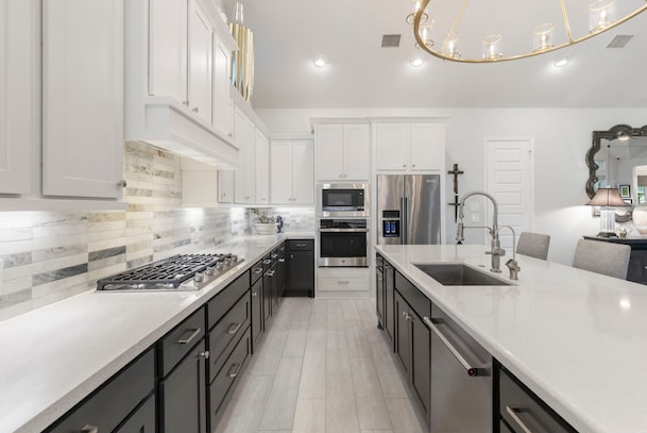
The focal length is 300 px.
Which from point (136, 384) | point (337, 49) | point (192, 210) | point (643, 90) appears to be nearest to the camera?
point (136, 384)

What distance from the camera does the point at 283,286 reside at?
412 cm

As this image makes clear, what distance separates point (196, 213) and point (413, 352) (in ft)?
7.07

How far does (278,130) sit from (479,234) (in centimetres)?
372

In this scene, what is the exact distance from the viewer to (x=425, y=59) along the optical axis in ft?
13.3

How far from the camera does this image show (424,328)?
1.60 meters

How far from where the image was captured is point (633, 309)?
3.69ft

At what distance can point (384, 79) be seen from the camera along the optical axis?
4.38 meters

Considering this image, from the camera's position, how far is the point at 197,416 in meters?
1.39

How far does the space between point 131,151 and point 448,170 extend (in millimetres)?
4483

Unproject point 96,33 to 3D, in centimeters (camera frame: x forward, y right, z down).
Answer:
(115, -87, -70)

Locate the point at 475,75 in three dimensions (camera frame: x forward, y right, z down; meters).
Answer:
(4.33, 2.20, -2.04)

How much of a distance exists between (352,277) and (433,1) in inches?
137

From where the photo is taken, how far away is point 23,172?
0.86 metres

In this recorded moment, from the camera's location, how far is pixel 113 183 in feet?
4.09

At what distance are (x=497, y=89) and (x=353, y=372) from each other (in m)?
4.58

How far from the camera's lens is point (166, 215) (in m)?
2.24

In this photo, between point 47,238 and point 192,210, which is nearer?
point 47,238

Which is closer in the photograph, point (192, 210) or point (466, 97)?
point (192, 210)

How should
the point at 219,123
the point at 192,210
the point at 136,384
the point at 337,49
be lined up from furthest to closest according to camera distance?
the point at 337,49, the point at 192,210, the point at 219,123, the point at 136,384

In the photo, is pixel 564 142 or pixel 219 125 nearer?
pixel 219 125

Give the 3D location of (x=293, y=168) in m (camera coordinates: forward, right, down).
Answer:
(4.65, -0.46, -0.74)

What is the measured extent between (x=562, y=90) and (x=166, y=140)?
18.8ft
